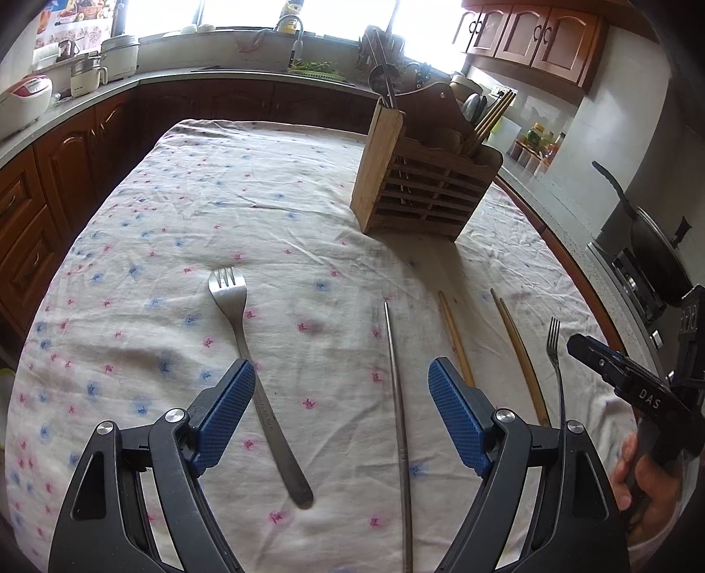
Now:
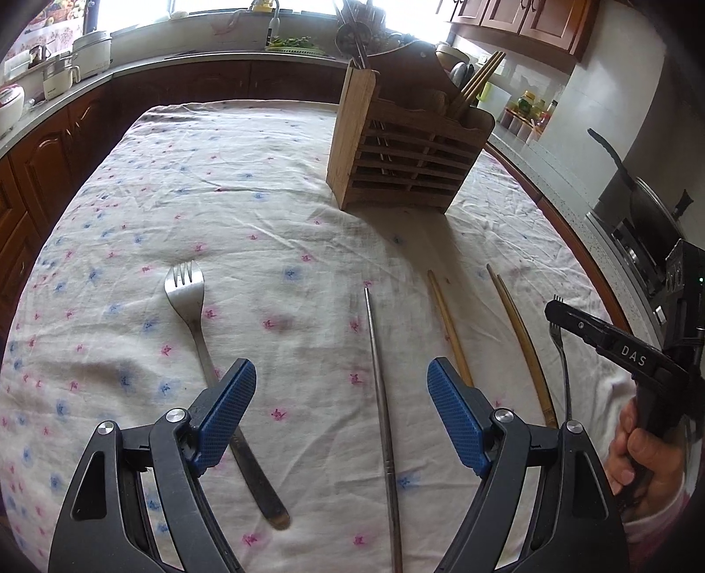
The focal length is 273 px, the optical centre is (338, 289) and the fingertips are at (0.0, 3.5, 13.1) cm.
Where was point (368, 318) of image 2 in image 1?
[387, 328]
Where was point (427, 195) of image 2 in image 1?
[440, 225]
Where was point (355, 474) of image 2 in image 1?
[374, 460]
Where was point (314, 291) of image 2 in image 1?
[341, 302]
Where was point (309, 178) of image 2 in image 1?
[335, 203]
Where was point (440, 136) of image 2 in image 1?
[454, 172]
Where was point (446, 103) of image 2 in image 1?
[461, 143]
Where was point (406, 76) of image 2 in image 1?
[427, 116]
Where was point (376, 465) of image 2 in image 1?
[391, 452]
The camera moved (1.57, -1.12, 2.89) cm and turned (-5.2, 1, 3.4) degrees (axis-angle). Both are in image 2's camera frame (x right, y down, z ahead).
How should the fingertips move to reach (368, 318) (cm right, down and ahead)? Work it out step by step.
Match in image 1: (387, 328)
Lens distortion: small
Without the rotation = (387, 328) rotated by (5.2, -1, -3.4) degrees = (383, 300)
Disparity in y = 300 - 318 = -18 px
Pixels from centre = 300 - 289 = 11 px
Depth = (focal length * move down - pixels from centre * move ahead) / disparity = (273 * (-1.12) - 11 * 2.89) / (-18) = (-305.76 - 31.79) / (-18) = -337.55 / (-18) = 18.8 cm
Right of the camera = (x - centre x) * depth / focal length = (368 - 338) * 18.8 / 273 = 2.1 cm
Down from the camera = (y - centre y) * depth / focal length = (318 - 289) * 18.8 / 273 = 2.0 cm
From the fingertips = (right, down, depth) - fingertips = (2.1, 2.0, 18.8) - (0.0, 3.5, 13.1) = (2.1, -1.5, 5.7) cm
Between the fingers? no
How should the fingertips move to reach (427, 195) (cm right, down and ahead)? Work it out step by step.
Match in image 1: (440, 225)
Lens distortion: small
Without the rotation = (440, 225) rotated by (5.2, -1, -3.4) degrees = (432, 193)
Disparity in x = 432 - 427 = 5 px, too small to triangulate
Estimated depth: about 27.9 cm
Right of the camera: about 9.9 cm
Down from the camera: about -10.4 cm
From the fingertips = (right, down, depth) - fingertips = (9.9, -10.4, 27.9) - (0.0, 3.5, 13.1) = (9.9, -13.9, 14.8) cm
Between the fingers? no
